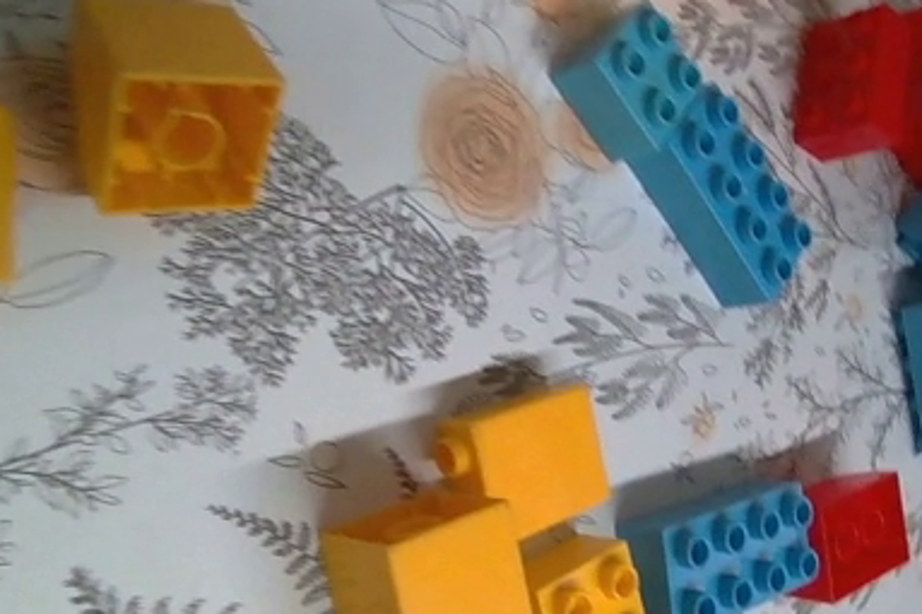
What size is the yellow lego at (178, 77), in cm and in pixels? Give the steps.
Actual size: about 4.1 cm
Edge pixels: (178, 1), (178, 210)
Size in the image = 210 - 1 = 209 px
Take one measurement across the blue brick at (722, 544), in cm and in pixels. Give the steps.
Actual size: about 3.4 cm
Edge pixels: (706, 496), (746, 610)
Size in the image = sqrt((746 - 706)^2 + (610 - 496)^2) = 121 px
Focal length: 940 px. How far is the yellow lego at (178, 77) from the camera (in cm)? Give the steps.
Distance = focal length * actual size / size in the image = 940 * 4.1 / 209 = 18.4 cm
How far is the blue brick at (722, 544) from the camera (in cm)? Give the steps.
Distance = focal length * actual size / size in the image = 940 * 3.4 / 121 = 26.4 cm
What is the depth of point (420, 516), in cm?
20.7
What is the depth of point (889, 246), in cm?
37.3
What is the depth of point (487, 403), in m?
0.243
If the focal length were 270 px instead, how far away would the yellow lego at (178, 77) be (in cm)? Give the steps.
Distance = focal length * actual size / size in the image = 270 * 4.1 / 209 = 5.3 cm
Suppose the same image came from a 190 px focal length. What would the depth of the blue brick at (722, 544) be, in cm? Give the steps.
Distance = focal length * actual size / size in the image = 190 * 3.4 / 121 = 5.3 cm
